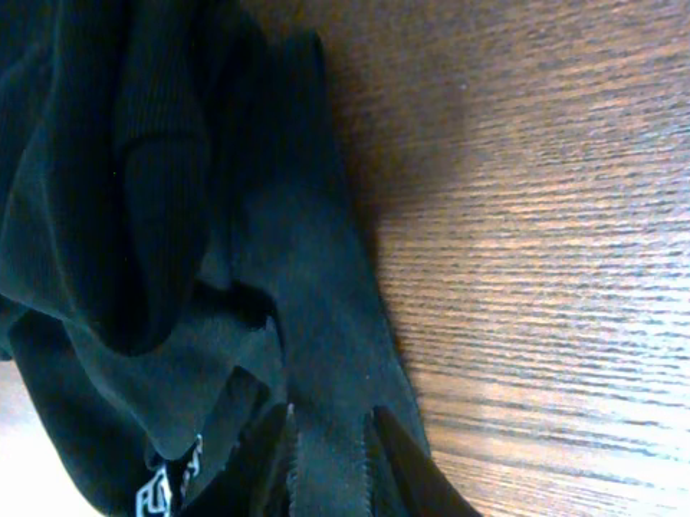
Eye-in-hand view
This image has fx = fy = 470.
the black garment at (117, 241) left/right of gripper ... Left.
camera-to-black garment at (117, 241) distance ... 81 millimeters.
